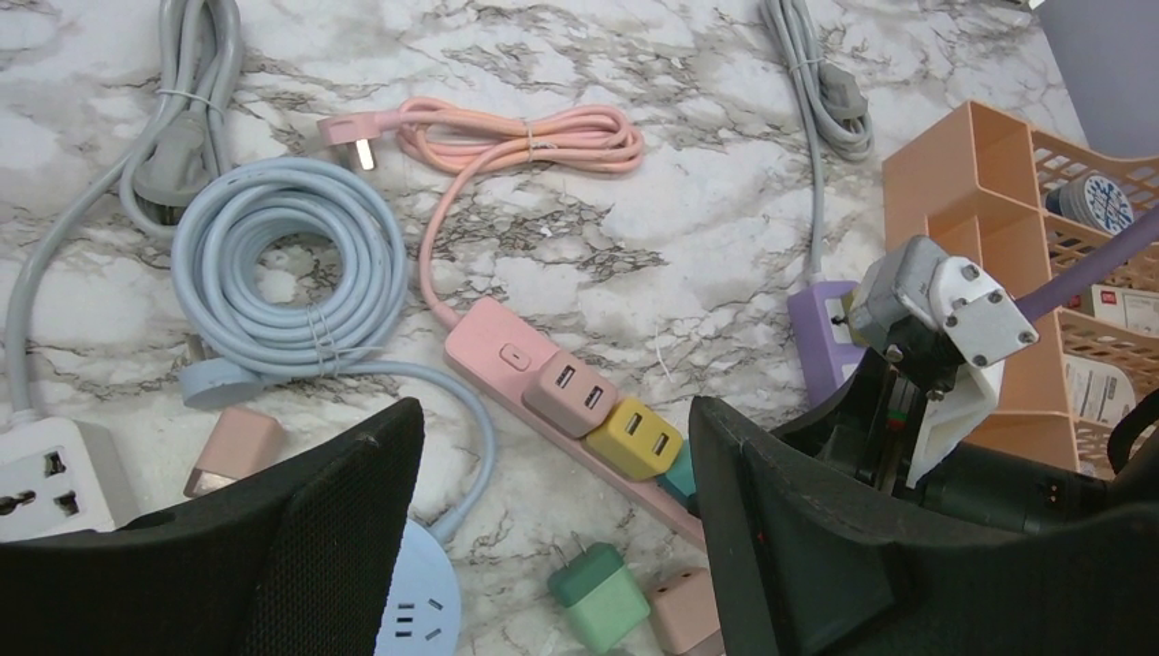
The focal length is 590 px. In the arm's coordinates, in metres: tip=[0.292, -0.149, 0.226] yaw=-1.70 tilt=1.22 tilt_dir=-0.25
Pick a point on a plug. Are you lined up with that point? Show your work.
Plug: pixel (637, 443)
Where the gripper would land, going straight down: (451, 481)
Error right in the image ≈ 0.085 m
Error up in the image ≈ 0.015 m
Image right, in the arm's axes = (cos(yaw), sin(yaw)) = (cos(-1.70), sin(-1.70)) = (-0.129, -0.992)
Image up, in the arm's axes = (-sin(yaw), cos(yaw)) = (0.992, -0.129)
Move = error right × image right + error up × image up = 0.085 × (-0.129, -0.992) + 0.015 × (0.992, -0.129) = (0.004, -0.086) m
Goal = tip + move = (0.292, -0.149) + (0.004, -0.086) = (0.296, -0.235) m
Length of the move = √(0.004² + (-0.086)²) = 0.086 m
Lined up (within 0.02 m)? 0.086 ≥ 0.02, so no
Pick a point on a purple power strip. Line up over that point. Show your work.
Purple power strip: pixel (831, 354)
Where the gripper would land, going straight down: (451, 481)
Error right in the image ≈ 0.253 m
Error up in the image ≈ 0.090 m
Image right, in the arm's axes = (cos(yaw), sin(yaw)) = (cos(-1.70), sin(-1.70)) = (-0.129, -0.992)
Image up, in the arm's axes = (-sin(yaw), cos(yaw)) = (0.992, -0.129)
Move = error right × image right + error up × image up = 0.253 × (-0.129, -0.992) + 0.090 × (0.992, -0.129) = (0.057, -0.263) m
Goal = tip + move = (0.292, -0.149) + (0.057, -0.263) = (0.349, -0.412) m
Length of the move = √(0.057² + (-0.263)²) = 0.269 m
Lined up already (within 0.02 m)? 0.269 ≥ 0.02, so no
